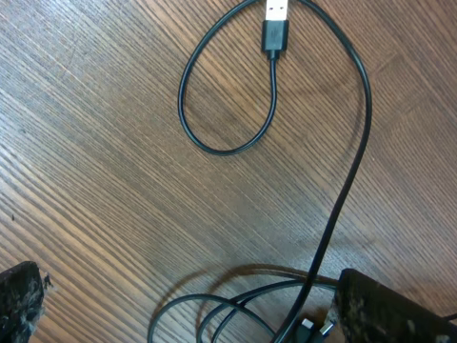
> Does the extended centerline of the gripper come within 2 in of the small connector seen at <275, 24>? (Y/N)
N.
